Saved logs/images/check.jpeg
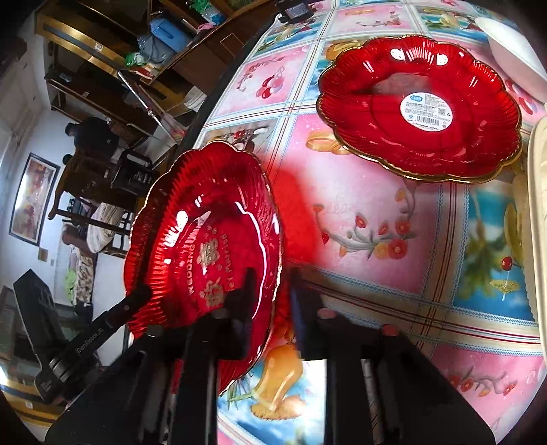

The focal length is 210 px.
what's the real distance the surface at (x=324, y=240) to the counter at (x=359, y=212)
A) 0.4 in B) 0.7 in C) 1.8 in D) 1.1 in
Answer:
D
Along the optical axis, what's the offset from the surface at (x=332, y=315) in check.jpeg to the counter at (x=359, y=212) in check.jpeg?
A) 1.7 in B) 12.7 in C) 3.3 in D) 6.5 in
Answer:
A
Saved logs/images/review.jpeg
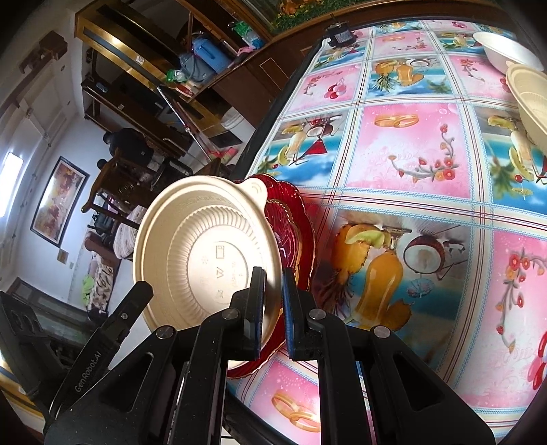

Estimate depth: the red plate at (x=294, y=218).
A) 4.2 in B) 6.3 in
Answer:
B
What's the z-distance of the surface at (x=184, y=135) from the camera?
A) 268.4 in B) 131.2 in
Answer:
B
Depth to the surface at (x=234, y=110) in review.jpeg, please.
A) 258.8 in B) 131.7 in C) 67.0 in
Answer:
C
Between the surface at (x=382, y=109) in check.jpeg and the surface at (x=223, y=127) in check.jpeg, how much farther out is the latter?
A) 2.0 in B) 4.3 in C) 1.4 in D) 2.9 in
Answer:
B
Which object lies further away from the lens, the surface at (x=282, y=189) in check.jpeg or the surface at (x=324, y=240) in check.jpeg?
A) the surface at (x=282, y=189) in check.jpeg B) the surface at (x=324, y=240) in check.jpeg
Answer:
A
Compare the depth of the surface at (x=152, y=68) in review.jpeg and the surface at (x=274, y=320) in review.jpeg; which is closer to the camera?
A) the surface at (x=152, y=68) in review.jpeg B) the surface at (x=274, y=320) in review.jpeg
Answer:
B
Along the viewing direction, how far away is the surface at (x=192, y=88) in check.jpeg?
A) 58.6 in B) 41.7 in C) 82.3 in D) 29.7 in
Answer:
A
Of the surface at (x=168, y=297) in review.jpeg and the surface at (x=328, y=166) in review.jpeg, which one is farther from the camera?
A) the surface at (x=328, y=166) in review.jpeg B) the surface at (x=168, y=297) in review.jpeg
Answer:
A
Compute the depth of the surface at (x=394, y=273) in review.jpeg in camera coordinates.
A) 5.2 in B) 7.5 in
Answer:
A
